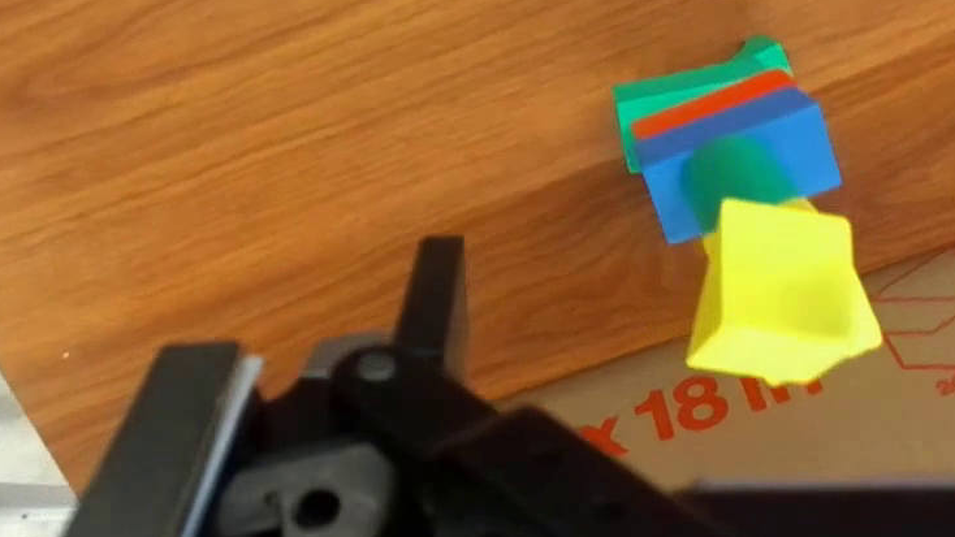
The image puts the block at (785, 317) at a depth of 21.7 cm.
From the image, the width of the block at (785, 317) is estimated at 3.8 cm.
